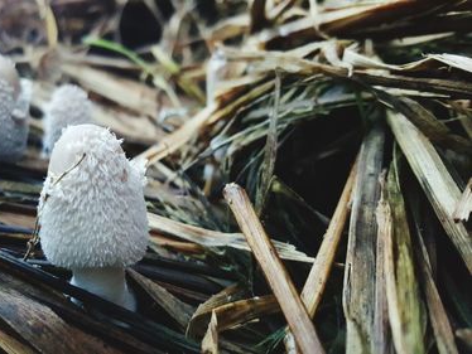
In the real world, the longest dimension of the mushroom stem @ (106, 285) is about 0.017 m.
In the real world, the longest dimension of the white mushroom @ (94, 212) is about 0.040 m.
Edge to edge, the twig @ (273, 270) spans 0.005 m.
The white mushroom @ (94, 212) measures 0.024 m across.
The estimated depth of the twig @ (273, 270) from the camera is 0.214 m.
